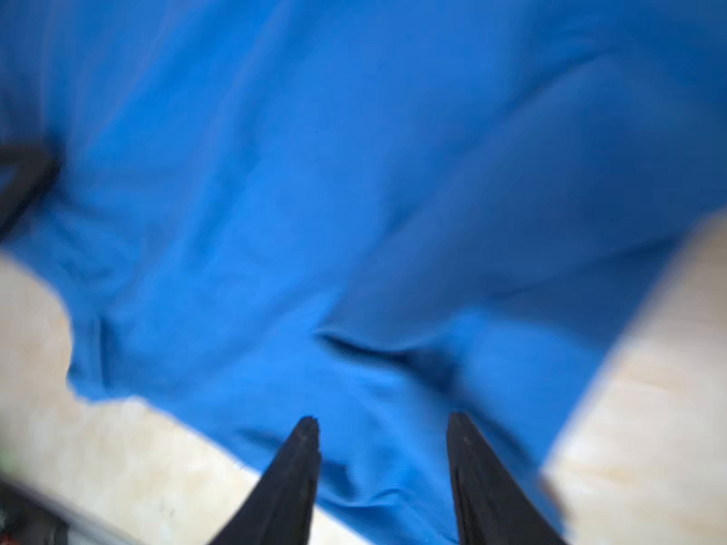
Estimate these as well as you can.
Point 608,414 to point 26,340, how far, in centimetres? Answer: around 44.3 cm
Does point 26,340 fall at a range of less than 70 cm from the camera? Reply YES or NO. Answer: YES
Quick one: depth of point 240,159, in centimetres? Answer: around 17.9 cm
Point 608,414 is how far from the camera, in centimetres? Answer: around 13.9 cm
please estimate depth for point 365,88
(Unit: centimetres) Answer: around 15.4 cm
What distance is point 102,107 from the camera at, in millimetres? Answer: around 219 mm
